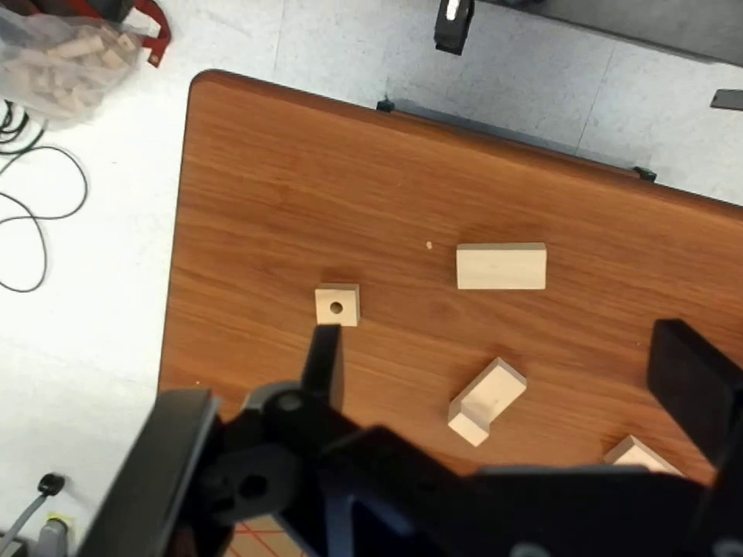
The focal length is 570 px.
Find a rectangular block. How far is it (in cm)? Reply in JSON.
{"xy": [497, 265], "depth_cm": 37.7}
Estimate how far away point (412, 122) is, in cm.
39.3
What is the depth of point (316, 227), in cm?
41.5
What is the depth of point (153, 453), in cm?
9.7
